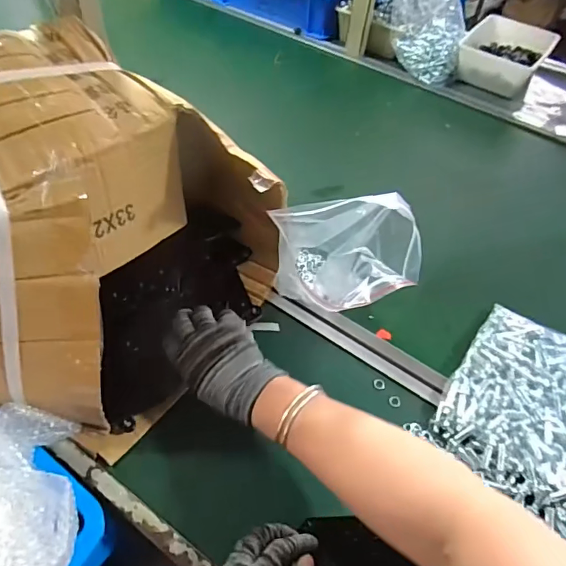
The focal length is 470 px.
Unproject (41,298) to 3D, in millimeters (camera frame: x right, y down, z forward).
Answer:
(-189, 12, 362)

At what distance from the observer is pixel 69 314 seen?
378mm

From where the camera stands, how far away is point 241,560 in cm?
38.4

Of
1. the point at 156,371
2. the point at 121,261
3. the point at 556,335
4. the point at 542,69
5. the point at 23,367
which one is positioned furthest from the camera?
the point at 542,69

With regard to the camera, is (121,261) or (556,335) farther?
(556,335)

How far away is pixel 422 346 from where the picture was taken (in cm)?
59.8

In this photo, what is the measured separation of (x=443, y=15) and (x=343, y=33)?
0.212 m

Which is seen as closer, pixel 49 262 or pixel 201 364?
pixel 49 262

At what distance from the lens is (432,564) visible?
324mm

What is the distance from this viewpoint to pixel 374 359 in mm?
573

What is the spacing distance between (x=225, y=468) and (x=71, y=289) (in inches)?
9.72

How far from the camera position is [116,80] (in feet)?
1.340

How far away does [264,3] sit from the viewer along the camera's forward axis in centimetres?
113.2

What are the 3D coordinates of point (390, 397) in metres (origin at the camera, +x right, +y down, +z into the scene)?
(0.122, 0.131, 0.543)

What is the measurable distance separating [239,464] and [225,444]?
26 millimetres

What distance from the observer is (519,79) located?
967mm

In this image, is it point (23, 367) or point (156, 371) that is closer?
point (23, 367)

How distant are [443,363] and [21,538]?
0.473 m

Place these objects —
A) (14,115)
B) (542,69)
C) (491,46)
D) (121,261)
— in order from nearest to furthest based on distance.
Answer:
(14,115)
(121,261)
(491,46)
(542,69)

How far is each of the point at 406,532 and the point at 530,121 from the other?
95.3cm

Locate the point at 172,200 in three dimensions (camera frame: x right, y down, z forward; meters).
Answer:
(-0.109, -0.081, 0.465)

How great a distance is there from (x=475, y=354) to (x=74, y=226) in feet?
1.525

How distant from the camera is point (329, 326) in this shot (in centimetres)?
59.6
